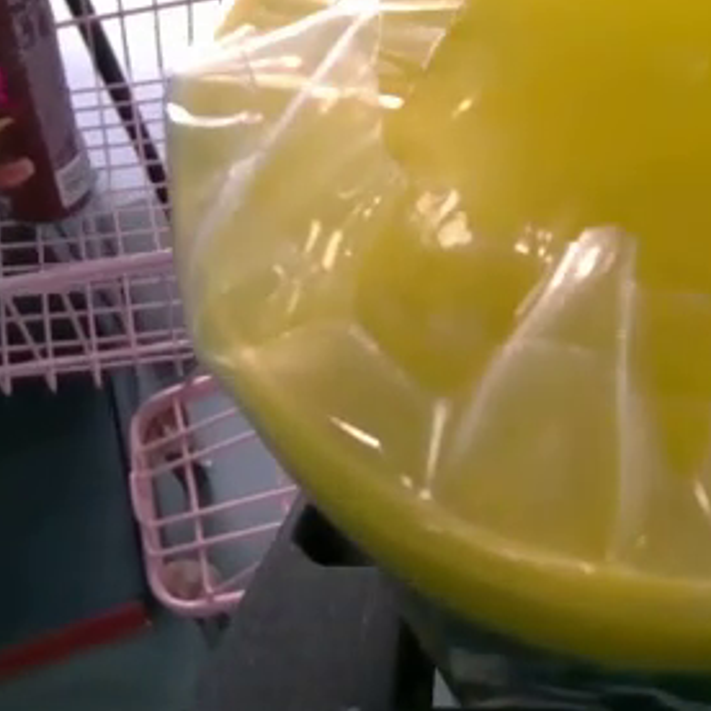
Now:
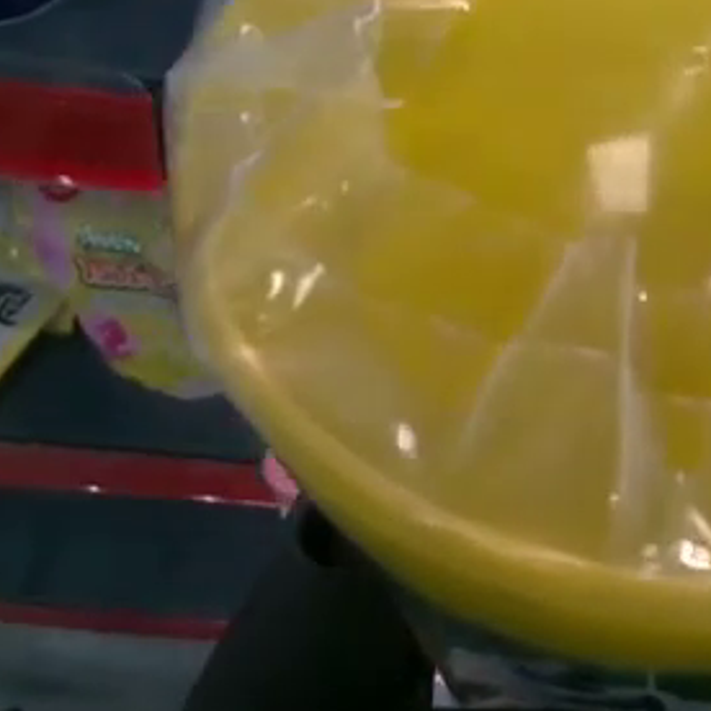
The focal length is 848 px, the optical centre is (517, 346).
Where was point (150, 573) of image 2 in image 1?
out of view
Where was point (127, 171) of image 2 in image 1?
out of view
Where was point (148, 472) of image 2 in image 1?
out of view
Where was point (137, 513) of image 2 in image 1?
out of view
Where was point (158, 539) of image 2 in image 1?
out of view
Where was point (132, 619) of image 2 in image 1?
out of view
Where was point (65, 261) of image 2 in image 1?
out of view
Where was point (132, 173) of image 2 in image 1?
out of view
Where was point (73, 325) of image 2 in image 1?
out of view
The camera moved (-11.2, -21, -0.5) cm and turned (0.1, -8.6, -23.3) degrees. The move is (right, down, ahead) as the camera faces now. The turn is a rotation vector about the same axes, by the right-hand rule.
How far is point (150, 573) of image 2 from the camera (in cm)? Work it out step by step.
Match in image 1: out of view, so can't triangulate
Estimated depth ≈ 102.8 cm
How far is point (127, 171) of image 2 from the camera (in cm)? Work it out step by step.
Match in image 1: out of view, so can't triangulate
Estimated depth ≈ 34.0 cm
